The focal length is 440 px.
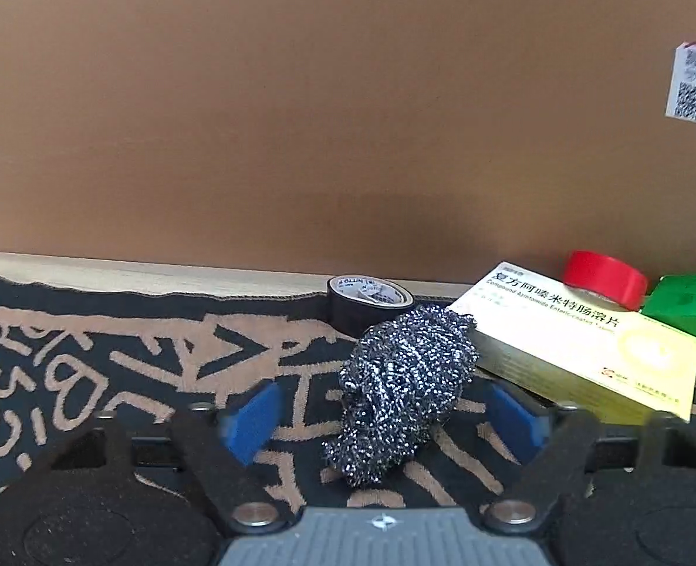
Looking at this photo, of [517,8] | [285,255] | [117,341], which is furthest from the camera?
[285,255]

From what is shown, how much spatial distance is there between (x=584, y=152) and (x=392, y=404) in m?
0.149

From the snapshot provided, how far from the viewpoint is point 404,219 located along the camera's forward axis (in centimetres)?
22.0

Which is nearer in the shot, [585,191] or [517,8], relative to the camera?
[517,8]

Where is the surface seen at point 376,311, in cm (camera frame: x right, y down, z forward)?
(1.3, 1.3, 19.8)

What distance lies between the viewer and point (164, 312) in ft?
0.723

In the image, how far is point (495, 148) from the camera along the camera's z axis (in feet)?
0.620

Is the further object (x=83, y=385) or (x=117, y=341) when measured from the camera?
(x=117, y=341)

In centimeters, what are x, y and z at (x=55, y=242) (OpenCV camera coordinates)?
(-21.1, -2.8, 26.3)

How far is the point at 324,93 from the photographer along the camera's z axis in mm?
185

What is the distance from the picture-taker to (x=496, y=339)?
0.566 feet

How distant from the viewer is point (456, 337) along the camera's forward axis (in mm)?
158

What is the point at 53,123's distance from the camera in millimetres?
207

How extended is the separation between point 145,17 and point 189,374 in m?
0.172

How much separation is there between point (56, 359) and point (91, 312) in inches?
1.51

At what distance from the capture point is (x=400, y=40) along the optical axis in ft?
0.543

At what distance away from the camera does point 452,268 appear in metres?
0.234

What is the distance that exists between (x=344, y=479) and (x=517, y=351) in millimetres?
85

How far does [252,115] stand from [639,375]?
0.682ft

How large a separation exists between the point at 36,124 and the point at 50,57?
1.80 inches

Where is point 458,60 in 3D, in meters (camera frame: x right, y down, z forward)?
(0.046, -0.096, 0.167)

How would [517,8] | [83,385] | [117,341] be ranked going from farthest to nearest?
[117,341] → [83,385] → [517,8]

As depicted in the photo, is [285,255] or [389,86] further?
[285,255]
